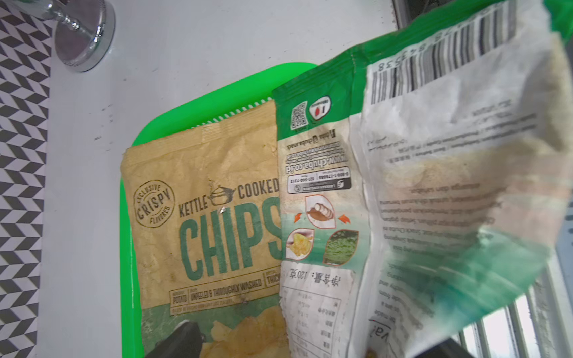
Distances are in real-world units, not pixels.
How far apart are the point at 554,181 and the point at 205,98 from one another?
0.26 meters

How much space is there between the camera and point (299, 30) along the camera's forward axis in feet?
1.07

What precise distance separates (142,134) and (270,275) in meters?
0.21

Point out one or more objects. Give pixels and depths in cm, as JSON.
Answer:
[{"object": "basket", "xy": [170, 122], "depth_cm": 25.7}]

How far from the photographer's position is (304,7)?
1.080 ft

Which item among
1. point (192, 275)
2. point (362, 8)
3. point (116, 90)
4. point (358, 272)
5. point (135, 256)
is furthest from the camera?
point (116, 90)

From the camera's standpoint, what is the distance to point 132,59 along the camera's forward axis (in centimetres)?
44.4

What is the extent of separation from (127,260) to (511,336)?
387mm

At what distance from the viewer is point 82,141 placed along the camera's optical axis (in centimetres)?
46.2

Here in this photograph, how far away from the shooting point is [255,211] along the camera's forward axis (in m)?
0.20

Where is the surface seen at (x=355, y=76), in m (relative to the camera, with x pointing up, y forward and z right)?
(0.053, 0.129, 0.039)

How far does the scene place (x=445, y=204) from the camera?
0.271ft

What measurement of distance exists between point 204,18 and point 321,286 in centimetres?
43.0

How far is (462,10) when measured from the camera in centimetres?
9.6

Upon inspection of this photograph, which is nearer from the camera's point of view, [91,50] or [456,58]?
[456,58]

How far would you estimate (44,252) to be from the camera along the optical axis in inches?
18.09

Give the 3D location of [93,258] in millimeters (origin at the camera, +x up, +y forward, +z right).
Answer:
(-135, 404, -344)

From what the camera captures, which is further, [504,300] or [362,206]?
[362,206]
